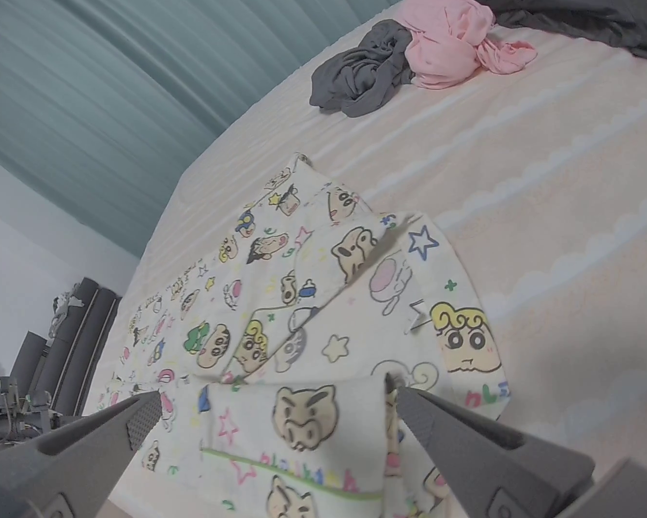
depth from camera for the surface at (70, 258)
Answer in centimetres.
Maybe 143.8 centimetres.
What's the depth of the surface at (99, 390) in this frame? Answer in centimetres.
Approximately 39.9 centimetres.
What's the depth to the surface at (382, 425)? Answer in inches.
That's 4.3 inches.
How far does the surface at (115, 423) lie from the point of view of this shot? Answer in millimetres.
It's about 47 millimetres away.
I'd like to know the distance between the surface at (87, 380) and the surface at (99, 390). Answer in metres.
About 1.514 metres apart.
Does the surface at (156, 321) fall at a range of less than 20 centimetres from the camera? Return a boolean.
False
